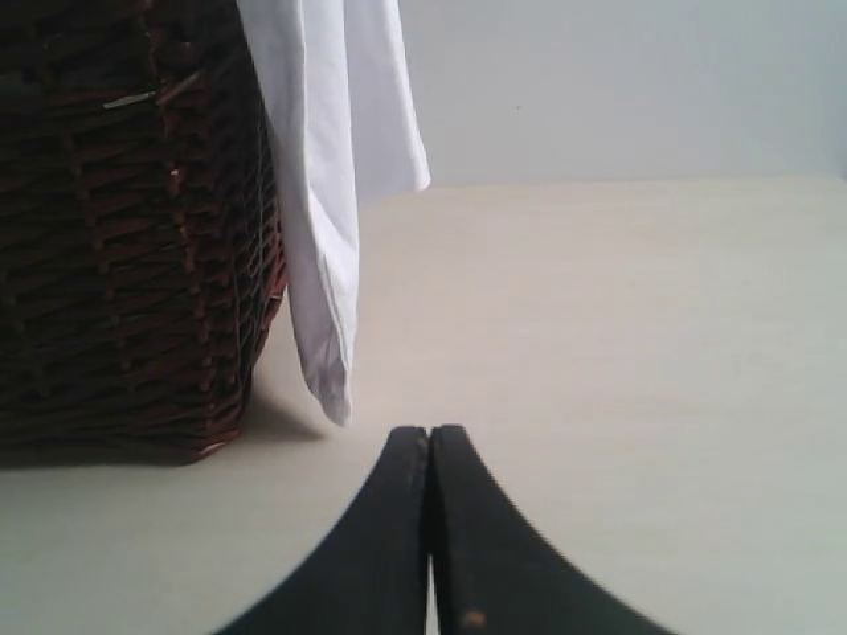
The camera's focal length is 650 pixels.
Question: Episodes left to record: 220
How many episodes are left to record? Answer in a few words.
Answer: 220 episodes

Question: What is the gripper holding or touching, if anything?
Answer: The gripper isn't holding anything.

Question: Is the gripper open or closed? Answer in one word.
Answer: Closed

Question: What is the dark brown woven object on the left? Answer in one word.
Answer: Basket

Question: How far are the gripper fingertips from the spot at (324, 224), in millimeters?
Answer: 206 mm

